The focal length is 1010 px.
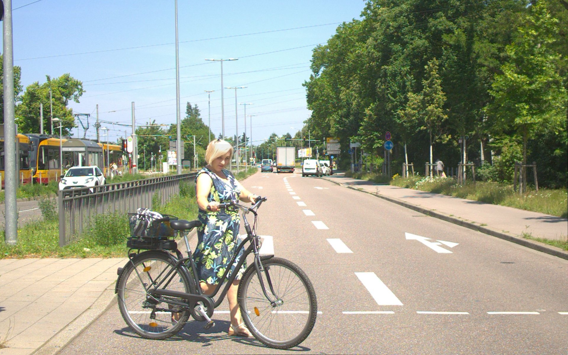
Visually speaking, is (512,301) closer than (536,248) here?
Yes

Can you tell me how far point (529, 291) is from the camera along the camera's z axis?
1169 cm

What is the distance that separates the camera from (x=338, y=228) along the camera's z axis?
2278 cm

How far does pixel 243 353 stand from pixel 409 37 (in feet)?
175

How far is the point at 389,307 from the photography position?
10474 millimetres

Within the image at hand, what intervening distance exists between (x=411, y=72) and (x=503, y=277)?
47.7 m

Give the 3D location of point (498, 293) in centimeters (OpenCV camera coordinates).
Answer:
(247, 135, 1154)

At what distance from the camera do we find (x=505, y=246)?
1801 centimetres

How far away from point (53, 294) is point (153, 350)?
2877mm

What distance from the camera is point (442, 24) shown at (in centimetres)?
5855

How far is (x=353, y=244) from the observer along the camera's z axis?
720 inches

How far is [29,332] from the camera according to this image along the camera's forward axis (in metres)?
8.57

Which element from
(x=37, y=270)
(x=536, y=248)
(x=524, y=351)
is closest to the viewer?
(x=524, y=351)

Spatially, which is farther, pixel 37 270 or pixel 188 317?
pixel 37 270

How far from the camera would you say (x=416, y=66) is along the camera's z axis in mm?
58764

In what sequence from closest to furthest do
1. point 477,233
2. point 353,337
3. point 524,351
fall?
point 524,351 < point 353,337 < point 477,233

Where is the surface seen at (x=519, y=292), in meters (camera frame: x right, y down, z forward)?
(2.73, 1.35, 11.68)

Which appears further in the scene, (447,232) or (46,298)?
(447,232)

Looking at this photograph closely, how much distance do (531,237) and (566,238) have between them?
624 mm

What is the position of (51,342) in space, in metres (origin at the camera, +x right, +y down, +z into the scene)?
(-1.86, 1.36, 8.19)

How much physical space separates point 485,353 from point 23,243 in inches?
364

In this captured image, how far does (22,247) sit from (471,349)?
8988 mm

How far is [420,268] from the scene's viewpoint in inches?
564
